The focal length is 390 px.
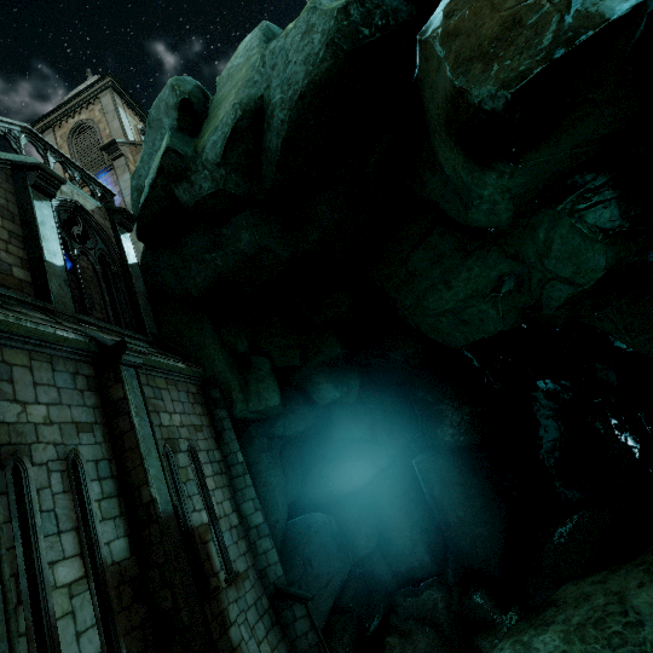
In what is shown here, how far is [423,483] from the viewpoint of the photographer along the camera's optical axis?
17.5 meters

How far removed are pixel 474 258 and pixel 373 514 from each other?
12593mm

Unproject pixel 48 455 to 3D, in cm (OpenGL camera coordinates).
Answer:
(-425, -198, -572)

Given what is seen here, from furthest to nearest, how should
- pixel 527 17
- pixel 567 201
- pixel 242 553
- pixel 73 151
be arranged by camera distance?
pixel 73 151, pixel 242 553, pixel 567 201, pixel 527 17

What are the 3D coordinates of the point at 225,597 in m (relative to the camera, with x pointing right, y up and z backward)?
(-2.11, -5.67, -7.89)

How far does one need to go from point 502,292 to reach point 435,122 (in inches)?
172

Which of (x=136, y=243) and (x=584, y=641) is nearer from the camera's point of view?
(x=584, y=641)

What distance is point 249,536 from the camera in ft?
32.1

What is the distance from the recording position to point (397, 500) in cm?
1716

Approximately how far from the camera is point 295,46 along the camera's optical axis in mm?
7876

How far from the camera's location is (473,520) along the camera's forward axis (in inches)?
650

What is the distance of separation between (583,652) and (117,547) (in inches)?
329

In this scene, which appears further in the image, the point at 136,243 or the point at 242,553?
the point at 136,243

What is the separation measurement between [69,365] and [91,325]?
93.2 inches

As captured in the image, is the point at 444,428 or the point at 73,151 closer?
the point at 444,428

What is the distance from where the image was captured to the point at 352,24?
7154 millimetres

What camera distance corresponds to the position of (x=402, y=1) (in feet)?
24.1

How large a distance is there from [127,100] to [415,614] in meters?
30.1

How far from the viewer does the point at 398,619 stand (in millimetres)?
15508

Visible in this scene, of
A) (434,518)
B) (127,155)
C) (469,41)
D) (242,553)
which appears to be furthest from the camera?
(127,155)

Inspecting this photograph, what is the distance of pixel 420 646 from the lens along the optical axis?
14.8 m

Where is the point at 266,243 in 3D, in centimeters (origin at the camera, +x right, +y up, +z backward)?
(-152, 206, -973)

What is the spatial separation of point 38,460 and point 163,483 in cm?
214
